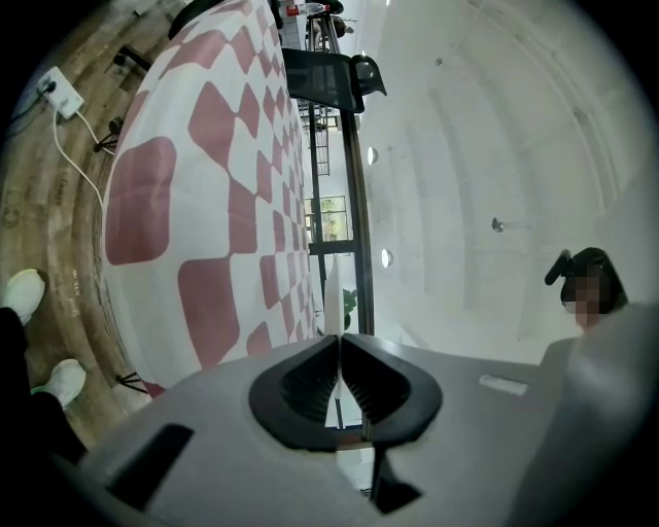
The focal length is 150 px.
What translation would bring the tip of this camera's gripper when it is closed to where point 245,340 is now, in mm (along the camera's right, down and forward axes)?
(-113, 40, 51)

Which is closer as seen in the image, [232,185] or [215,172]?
[215,172]

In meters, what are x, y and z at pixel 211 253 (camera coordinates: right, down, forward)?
(-0.113, -0.008, 0.124)

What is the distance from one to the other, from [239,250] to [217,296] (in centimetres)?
6.5

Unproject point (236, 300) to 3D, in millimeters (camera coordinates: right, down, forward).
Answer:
(-109, 42, 156)

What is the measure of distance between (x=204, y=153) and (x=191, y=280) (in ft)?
0.384

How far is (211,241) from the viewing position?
12.4 centimetres

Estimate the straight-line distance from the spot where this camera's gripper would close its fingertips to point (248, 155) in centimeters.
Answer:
26.2

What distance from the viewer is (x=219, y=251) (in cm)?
13.6

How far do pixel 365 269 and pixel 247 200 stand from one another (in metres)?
0.654

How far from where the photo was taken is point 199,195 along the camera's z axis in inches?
4.15

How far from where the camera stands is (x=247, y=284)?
18.5 centimetres

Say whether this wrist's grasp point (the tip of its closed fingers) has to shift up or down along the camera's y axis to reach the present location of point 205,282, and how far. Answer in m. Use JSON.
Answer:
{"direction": "up", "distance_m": 0.036}

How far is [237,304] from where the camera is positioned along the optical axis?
0.158 meters

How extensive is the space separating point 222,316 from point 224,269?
1.89 inches

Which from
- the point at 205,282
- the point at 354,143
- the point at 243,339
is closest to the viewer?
the point at 205,282

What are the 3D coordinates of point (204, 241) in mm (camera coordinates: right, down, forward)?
(-114, -19, 115)

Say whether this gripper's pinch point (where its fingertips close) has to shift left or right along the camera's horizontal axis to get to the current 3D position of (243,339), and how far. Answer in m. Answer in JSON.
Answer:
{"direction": "left", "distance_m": 0.113}

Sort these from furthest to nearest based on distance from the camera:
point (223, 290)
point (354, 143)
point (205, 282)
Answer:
point (354, 143)
point (223, 290)
point (205, 282)

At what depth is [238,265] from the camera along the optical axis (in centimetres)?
16.8

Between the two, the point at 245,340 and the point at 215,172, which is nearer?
the point at 215,172

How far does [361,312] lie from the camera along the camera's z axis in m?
0.796

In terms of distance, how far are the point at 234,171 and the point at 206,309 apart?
0.160 m

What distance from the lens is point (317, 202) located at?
767 millimetres

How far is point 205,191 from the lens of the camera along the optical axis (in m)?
0.113
